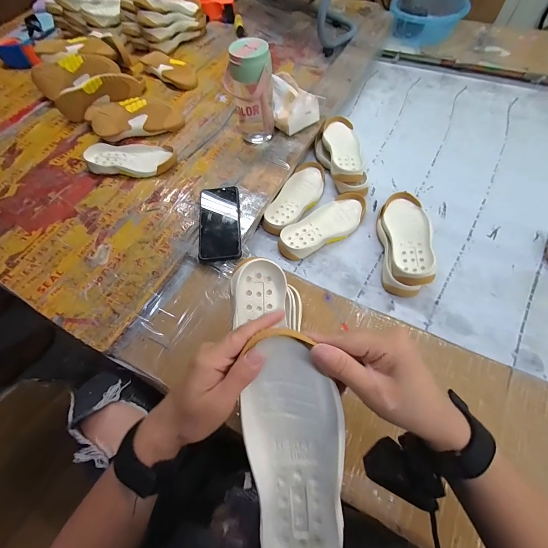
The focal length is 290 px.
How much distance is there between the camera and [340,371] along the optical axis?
8.41 inches

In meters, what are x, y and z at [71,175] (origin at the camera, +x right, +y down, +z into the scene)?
(-0.477, -0.231, 0.673)

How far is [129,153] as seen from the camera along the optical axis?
681 millimetres

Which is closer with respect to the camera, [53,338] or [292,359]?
[292,359]

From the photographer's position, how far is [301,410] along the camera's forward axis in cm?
24.3

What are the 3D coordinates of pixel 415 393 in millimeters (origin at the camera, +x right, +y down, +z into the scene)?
(103, 86, 207)

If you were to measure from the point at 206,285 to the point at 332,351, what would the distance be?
338 millimetres

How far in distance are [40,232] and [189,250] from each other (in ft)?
1.078

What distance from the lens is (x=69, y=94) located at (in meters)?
0.721

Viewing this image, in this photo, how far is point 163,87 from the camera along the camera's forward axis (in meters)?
0.817

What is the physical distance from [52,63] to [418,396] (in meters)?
1.132

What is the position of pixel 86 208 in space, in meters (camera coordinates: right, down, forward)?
(-0.406, -0.142, 0.618)

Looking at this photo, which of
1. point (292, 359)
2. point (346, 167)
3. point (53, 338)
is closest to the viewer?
point (292, 359)

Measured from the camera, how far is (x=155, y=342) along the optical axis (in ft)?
1.549

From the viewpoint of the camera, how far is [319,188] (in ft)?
2.142

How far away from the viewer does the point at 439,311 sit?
501 mm

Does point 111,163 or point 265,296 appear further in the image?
point 111,163

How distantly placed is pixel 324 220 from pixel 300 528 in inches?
19.58

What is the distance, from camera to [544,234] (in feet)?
1.852

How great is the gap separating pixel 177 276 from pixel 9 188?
1.681 ft

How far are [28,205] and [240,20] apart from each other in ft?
2.930

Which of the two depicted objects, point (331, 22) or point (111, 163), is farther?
point (331, 22)

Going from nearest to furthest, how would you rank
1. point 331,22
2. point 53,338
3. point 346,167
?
point 346,167
point 331,22
point 53,338
